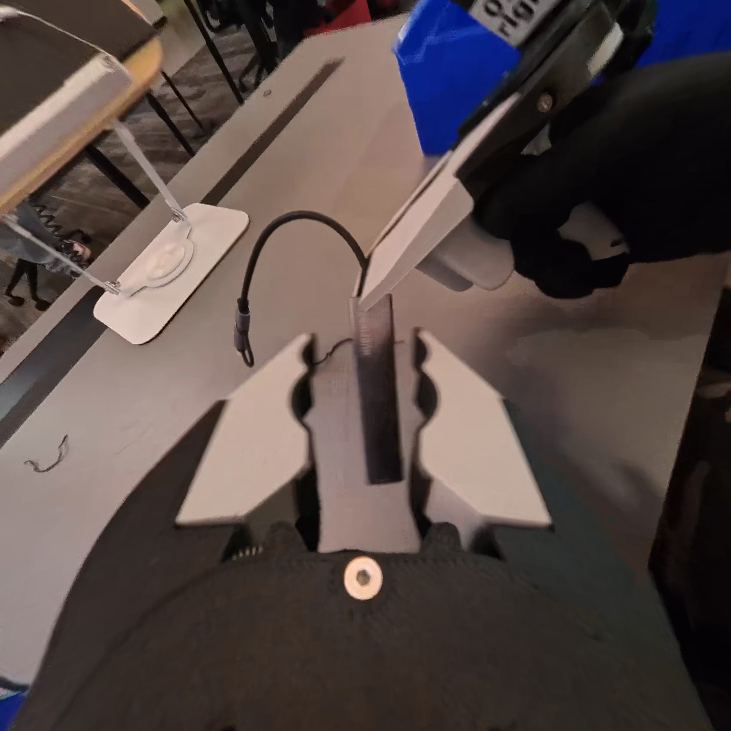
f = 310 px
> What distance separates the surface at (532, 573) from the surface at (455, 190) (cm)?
13 centimetres.
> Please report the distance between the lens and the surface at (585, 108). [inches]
5 inches.
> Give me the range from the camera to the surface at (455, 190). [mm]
121 millimetres.
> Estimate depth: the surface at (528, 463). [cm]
7 centimetres.
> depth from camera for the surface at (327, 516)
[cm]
22 centimetres.
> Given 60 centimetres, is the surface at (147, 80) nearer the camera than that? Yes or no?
Yes.
